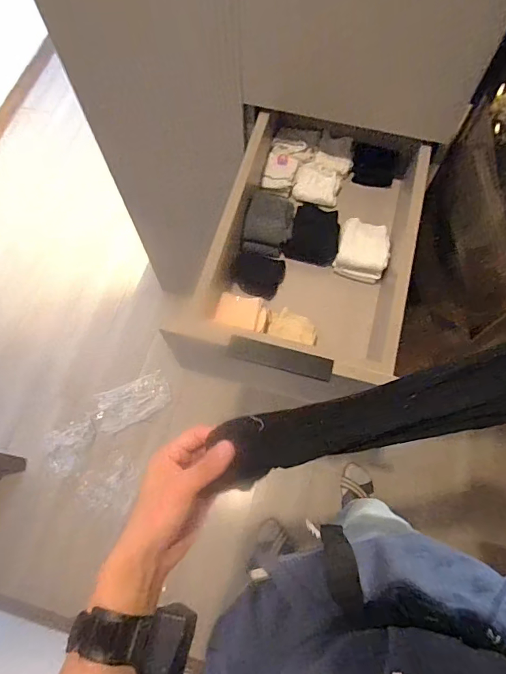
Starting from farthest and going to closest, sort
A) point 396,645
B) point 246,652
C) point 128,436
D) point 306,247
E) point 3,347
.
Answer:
1. point 3,347
2. point 128,436
3. point 306,247
4. point 246,652
5. point 396,645

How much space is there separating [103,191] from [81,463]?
1038mm

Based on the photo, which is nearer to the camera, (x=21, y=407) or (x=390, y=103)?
(x=390, y=103)

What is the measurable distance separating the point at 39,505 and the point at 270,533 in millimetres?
785

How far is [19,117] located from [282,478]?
74.36 inches

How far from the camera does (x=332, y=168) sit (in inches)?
34.73

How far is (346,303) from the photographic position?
0.819 m

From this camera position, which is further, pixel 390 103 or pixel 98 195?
pixel 98 195

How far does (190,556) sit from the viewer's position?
126.6cm

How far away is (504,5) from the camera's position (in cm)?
53.7

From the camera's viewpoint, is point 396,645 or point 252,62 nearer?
point 396,645

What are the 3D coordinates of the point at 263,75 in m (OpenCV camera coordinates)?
(0.017, -0.442, 0.736)

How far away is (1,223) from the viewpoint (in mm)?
1741

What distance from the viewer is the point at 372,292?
81.3 cm

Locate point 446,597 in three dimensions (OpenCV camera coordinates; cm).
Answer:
(18.2, 24.4, 40.6)

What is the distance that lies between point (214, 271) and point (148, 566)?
0.428 metres

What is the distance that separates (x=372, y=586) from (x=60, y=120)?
2.081 m

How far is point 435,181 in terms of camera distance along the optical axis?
32.17 inches

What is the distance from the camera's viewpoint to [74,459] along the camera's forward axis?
1.419 meters

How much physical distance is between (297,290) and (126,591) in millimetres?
582

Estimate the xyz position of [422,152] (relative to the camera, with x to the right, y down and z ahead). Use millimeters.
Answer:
(290, -316, 744)

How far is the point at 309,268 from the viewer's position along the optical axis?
2.704 ft

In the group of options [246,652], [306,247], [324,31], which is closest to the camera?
[246,652]
